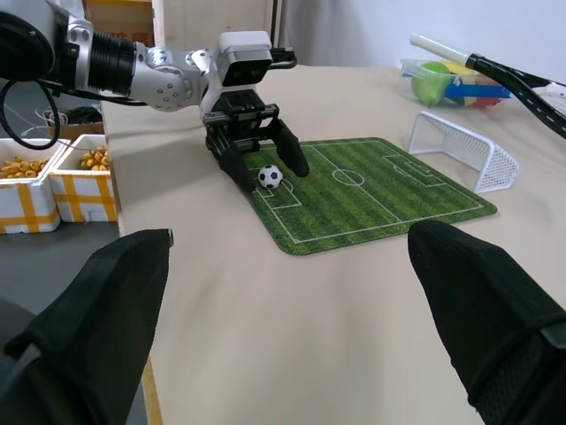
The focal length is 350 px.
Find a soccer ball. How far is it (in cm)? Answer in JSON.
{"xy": [270, 176], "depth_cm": 32.6}
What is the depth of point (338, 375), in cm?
17.5
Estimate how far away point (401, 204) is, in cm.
33.1
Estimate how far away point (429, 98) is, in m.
0.650
